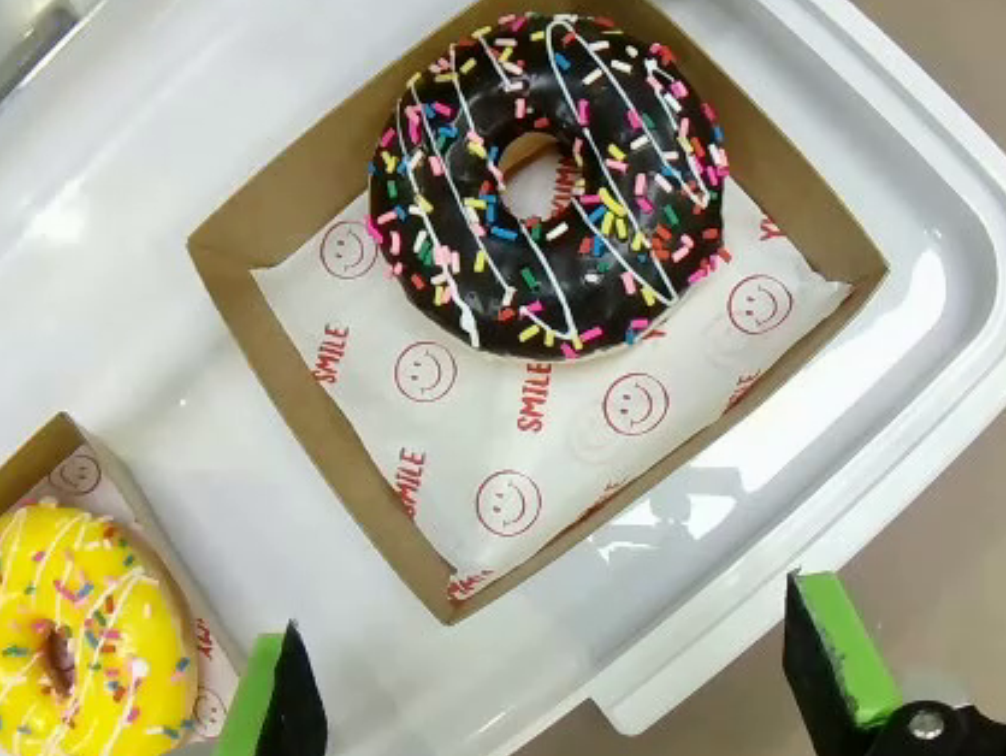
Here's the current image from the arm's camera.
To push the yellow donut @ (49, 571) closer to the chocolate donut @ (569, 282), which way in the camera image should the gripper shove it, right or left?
Right.
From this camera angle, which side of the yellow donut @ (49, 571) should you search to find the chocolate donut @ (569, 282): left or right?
Right.
